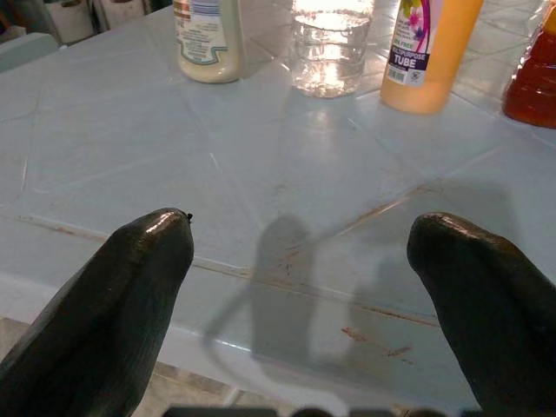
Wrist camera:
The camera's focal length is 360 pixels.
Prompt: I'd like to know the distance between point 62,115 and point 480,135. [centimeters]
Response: About 31.8 cm

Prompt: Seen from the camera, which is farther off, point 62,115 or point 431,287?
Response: Point 62,115

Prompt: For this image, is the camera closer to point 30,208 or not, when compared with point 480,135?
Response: Yep

